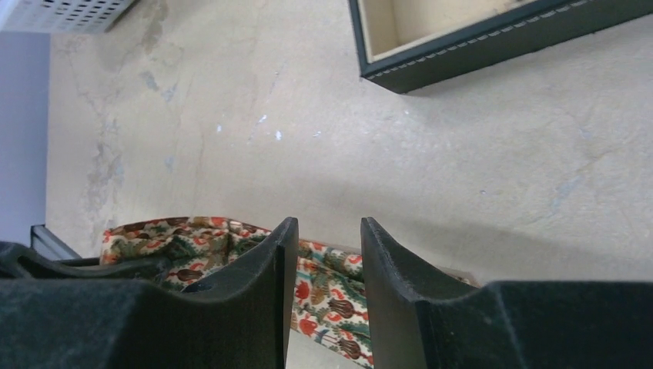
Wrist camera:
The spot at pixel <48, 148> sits 21 inches from the camera.
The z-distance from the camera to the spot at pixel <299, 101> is 10 inches.
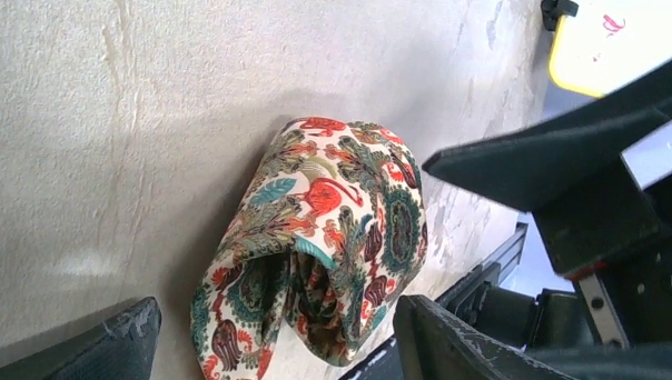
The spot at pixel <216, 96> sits 6 inches from the camera.
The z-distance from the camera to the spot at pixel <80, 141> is 5 inches.
